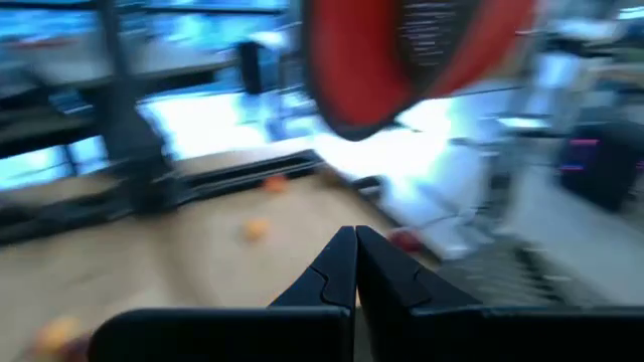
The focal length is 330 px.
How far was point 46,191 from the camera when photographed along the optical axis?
23.27 inches

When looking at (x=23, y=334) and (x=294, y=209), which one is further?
(x=294, y=209)

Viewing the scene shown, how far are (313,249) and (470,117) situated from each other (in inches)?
151.51

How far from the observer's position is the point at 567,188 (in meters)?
2.587

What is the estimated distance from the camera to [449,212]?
2.222 meters

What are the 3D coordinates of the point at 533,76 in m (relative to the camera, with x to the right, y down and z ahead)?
(2.194, -1.131, 3.477)

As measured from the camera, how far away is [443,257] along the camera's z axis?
20.76 inches

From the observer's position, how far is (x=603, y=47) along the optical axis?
2856 millimetres

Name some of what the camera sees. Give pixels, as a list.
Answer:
- chip bag [404, 60]

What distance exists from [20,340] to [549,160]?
3.591 m

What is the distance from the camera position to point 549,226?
2133 millimetres

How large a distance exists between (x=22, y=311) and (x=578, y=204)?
117.59 inches

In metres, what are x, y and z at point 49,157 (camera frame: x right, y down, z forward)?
(-0.646, -0.056, 0.739)

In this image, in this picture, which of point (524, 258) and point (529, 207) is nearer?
point (524, 258)

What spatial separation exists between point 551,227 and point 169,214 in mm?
2347

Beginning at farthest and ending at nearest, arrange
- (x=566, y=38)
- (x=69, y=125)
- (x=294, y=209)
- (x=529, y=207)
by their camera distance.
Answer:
1. (x=566, y=38)
2. (x=529, y=207)
3. (x=69, y=125)
4. (x=294, y=209)

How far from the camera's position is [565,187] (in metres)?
2.600

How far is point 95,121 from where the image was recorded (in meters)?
0.745
